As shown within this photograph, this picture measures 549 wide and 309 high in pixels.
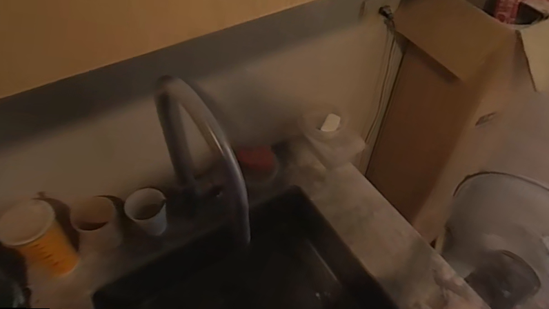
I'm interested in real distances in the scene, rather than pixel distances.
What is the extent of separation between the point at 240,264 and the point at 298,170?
26.1 centimetres

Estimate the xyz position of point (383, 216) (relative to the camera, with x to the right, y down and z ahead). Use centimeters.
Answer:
(24.5, 13.8, 85.3)

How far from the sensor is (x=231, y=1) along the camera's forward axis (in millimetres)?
278

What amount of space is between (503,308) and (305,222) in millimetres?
493

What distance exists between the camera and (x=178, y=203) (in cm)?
81.1

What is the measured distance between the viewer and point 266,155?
0.90 m

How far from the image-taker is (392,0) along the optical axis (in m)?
0.87

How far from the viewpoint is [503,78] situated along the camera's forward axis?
2.696ft

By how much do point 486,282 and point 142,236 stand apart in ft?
2.60

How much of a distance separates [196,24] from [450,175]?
101.9 centimetres

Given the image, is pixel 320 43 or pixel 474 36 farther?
pixel 320 43

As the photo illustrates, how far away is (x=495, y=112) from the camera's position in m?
0.94

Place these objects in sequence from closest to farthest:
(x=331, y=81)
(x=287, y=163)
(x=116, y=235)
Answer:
(x=116, y=235) → (x=287, y=163) → (x=331, y=81)

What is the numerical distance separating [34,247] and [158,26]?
1.877 ft

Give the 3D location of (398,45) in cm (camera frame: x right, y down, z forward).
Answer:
(32.9, -29.0, 100.7)

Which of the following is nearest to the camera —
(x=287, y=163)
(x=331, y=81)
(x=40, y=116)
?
(x=40, y=116)

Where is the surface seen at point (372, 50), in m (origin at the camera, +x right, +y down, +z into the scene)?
(0.257, -0.273, 0.993)

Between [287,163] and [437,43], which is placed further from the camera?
[287,163]

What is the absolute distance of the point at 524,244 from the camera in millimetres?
958

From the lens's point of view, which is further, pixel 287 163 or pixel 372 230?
pixel 287 163

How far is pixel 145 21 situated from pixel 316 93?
816 millimetres

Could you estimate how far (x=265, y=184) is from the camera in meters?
0.90

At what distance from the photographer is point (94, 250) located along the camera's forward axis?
779 millimetres
